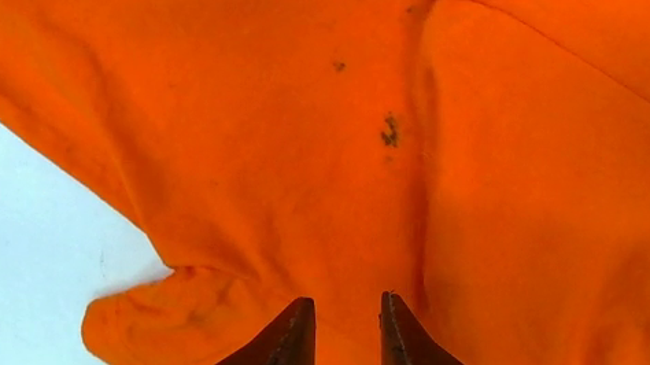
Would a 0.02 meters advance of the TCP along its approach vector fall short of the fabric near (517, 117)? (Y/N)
Y.
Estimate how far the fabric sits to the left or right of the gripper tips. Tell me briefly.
I'd say 0.051 meters right.
